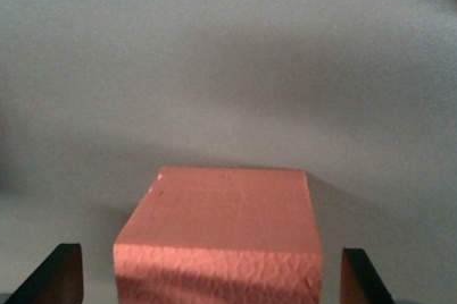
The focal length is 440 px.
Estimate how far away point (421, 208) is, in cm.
18.3
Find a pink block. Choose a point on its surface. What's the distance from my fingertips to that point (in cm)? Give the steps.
Where the fingertips would meet: pixel (212, 269), depth: about 16.4 cm
Pink block: pixel (217, 252), depth: about 12.4 cm
Forward = object depth - fingertip depth = 12.4 - 16.4 = -4.0 cm
Right of the fingertips: about 0.4 cm
Down from the fingertips: about -2.0 cm
Straight-line distance = sqrt(forward^2 + right^2 + down^2) = sqrt((-4.0)^2 + 0.4^2 + (-2.0)^2) = 4.5 cm
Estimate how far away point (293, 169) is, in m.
0.183
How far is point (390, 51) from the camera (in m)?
0.168
